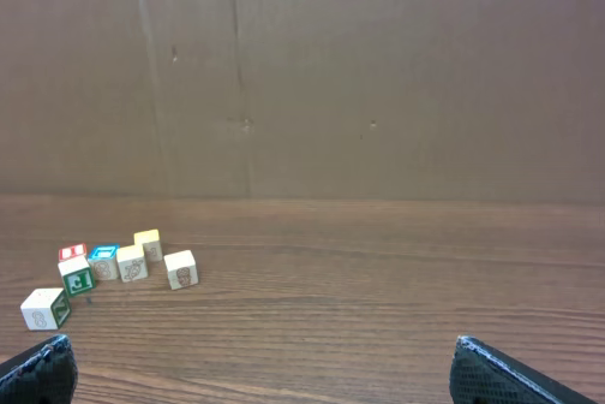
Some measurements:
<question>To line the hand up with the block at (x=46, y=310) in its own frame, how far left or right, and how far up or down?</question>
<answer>The alignment correction needed for the block at (x=46, y=310) in the gripper's own frame is 21.2 cm left and 17.1 cm down.</answer>
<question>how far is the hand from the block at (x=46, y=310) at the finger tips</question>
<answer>Measured from the fingertips, the block at (x=46, y=310) is 35.8 cm away.</answer>
